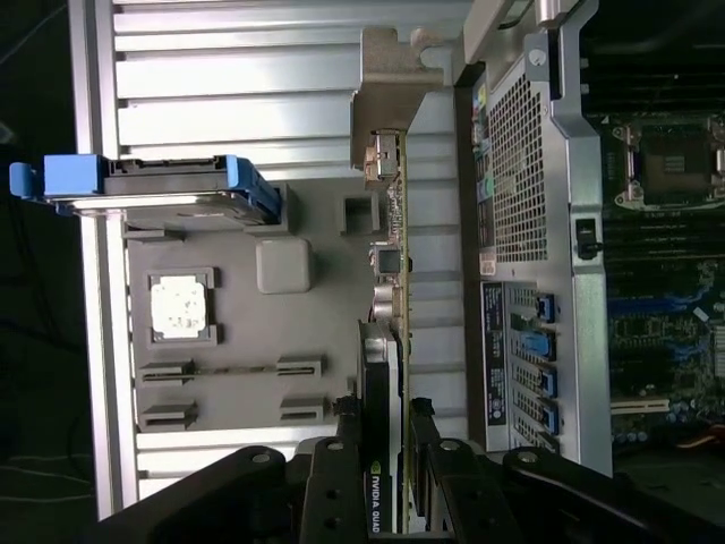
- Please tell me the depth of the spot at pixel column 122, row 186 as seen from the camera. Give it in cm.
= 22.6
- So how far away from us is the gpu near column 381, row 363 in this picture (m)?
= 0.142
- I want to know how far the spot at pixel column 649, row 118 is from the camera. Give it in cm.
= 36.6
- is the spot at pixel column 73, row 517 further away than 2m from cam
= Nope
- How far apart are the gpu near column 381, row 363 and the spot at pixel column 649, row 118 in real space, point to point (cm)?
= 36.0
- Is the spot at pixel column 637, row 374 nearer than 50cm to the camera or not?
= Yep
